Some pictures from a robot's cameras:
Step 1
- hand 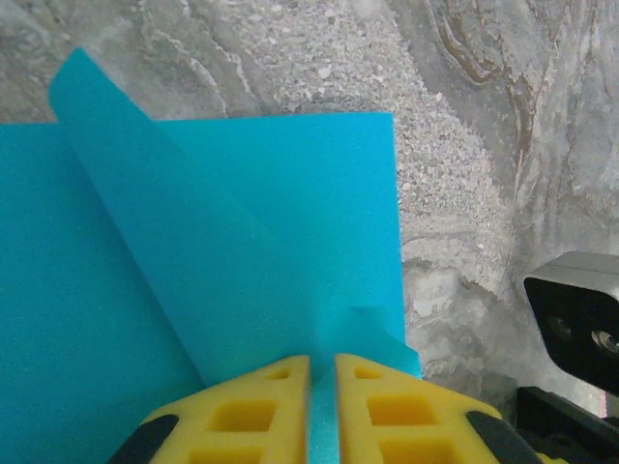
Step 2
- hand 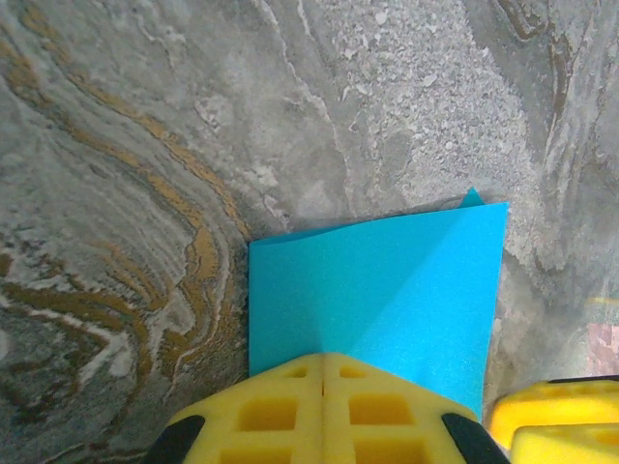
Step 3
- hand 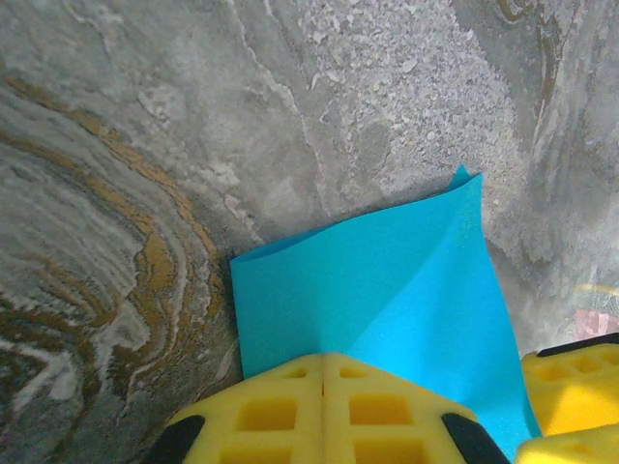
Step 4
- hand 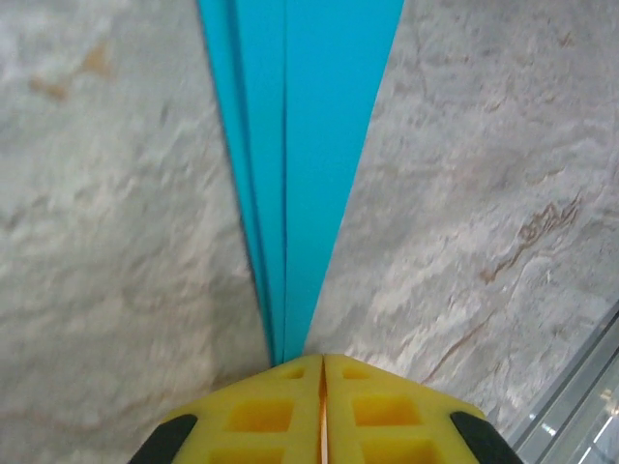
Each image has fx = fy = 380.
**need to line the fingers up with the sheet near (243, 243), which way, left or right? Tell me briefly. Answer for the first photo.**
Pretty sure it's left.

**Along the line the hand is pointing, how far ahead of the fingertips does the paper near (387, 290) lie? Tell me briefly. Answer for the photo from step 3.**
The paper near (387, 290): 0.7 inches.

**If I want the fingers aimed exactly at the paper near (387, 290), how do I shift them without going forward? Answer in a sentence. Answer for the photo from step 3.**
Move the gripper 0.7 inches to the right and 0.5 inches up.

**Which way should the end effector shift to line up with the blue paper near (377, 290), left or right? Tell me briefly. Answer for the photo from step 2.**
Going by the photo, right.

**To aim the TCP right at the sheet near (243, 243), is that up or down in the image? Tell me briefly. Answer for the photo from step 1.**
Head up to aim at the sheet near (243, 243).

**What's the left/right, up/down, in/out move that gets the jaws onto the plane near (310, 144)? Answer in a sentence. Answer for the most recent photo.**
0.1 inches to the left, 2.1 inches up and 0.5 inches forward to get there.

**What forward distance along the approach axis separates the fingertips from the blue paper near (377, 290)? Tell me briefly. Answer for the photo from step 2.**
It's 0.6 inches.

